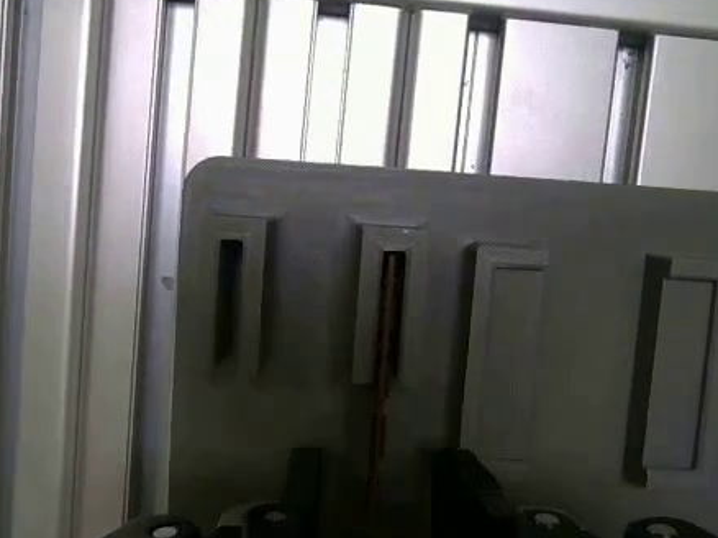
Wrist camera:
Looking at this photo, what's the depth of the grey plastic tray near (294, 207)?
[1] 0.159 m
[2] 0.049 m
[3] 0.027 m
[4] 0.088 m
[1] 0.159 m
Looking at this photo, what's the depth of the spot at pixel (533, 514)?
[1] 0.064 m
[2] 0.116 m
[2] 0.116 m
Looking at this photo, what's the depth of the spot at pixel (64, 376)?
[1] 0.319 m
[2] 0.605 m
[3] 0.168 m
[3] 0.168 m
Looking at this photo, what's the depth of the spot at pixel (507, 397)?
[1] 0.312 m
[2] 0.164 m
[2] 0.164 m
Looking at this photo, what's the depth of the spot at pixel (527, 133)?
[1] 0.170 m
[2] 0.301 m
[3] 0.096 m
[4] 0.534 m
[1] 0.170 m
